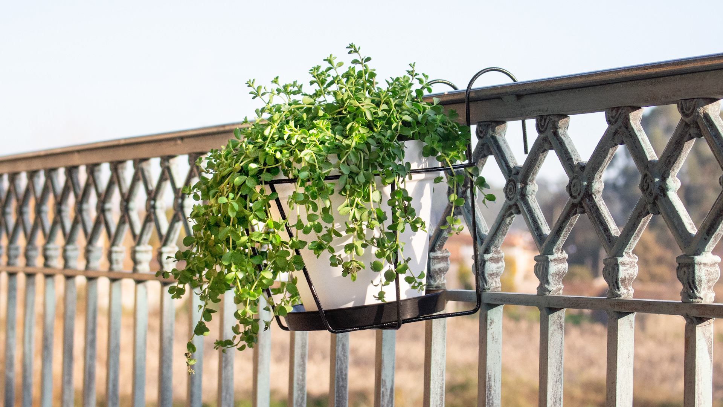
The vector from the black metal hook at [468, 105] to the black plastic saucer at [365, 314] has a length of 26.6 cm.
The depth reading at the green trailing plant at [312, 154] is 72.9 cm.
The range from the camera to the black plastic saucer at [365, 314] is 79.4 cm.
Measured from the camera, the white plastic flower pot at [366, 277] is 80.0 cm away.
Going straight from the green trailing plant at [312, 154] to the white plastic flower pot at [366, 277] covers 15.6 cm.
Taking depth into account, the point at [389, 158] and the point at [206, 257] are 22.8 cm apart.
